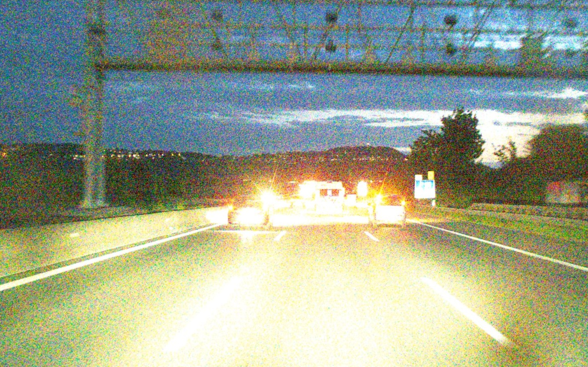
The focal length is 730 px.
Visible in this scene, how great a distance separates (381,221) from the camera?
35.4 metres

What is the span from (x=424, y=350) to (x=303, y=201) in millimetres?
72004

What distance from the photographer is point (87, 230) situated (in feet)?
59.3

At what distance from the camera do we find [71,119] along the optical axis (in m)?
22.6

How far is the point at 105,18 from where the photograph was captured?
2410cm

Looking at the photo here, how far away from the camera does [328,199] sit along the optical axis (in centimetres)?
5057

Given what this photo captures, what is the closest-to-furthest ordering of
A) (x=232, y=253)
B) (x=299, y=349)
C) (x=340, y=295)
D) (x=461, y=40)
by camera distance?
(x=299, y=349)
(x=340, y=295)
(x=232, y=253)
(x=461, y=40)

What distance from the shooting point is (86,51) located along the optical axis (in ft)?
74.0

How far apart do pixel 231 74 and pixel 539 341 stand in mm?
17701

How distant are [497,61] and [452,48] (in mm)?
1459

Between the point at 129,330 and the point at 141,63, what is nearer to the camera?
the point at 129,330

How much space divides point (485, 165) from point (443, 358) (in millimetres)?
72913

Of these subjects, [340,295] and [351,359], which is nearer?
[351,359]

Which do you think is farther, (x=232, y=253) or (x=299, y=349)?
(x=232, y=253)

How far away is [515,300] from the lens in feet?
35.6

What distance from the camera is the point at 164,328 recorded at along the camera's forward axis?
843 centimetres

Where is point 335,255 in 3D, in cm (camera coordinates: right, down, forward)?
(107, 178, 1882)

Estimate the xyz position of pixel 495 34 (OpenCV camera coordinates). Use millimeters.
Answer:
(6375, -4491, 22844)

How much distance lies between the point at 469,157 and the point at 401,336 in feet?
235

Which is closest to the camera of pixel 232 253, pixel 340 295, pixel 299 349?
pixel 299 349

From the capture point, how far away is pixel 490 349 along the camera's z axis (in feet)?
24.1

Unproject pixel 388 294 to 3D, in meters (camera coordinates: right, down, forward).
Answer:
(1.49, 1.68, 11.41)

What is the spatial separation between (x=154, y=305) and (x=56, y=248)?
6.65 meters
